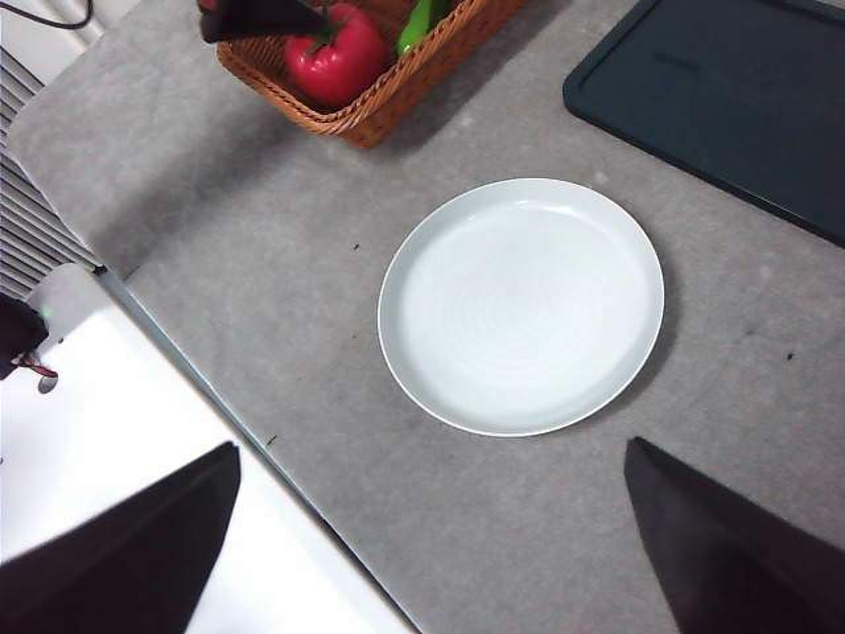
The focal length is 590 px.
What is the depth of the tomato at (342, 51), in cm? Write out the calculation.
Real span ≈ 8.3 cm
Opposite edges: (296, 87), (376, 26)
Span in the image = √((376 - 296)² + (87 - 26)²) = 101 px
Distance from the camera = focal length × real span / span in the image = 590 × 8.3 / 101 = 48.5 cm
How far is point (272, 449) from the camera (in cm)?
41.1
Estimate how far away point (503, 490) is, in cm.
35.5
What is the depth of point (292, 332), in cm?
44.9
